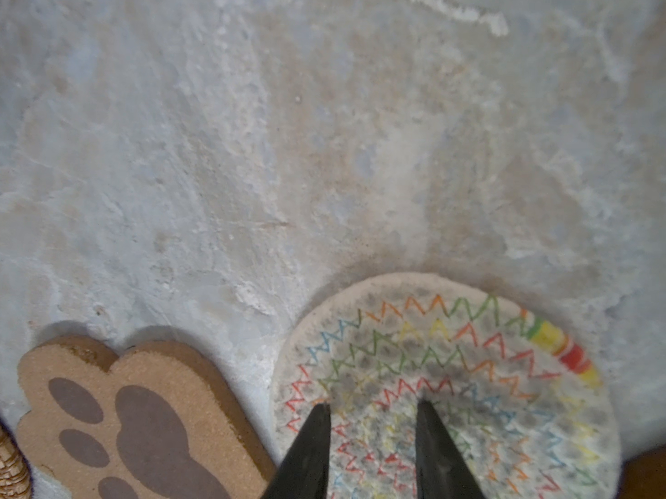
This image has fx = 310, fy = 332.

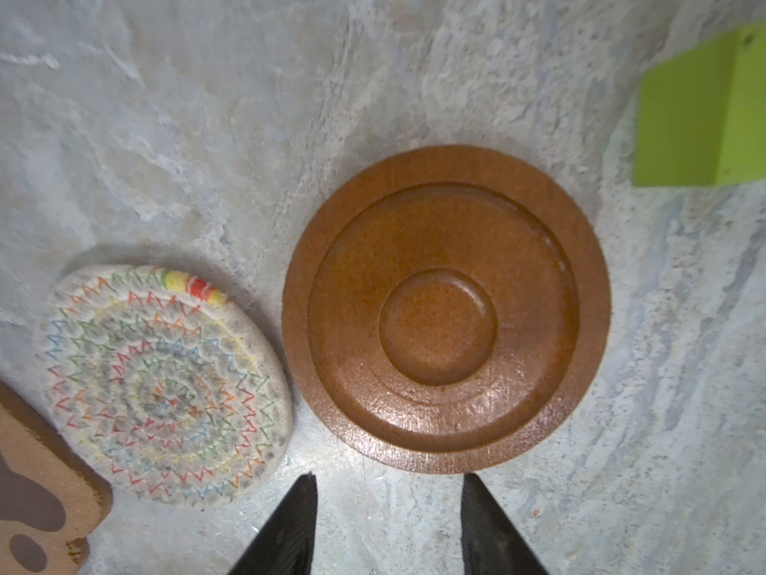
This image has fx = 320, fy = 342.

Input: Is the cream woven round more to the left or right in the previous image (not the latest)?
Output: Right
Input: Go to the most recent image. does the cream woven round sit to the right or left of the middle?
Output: Left
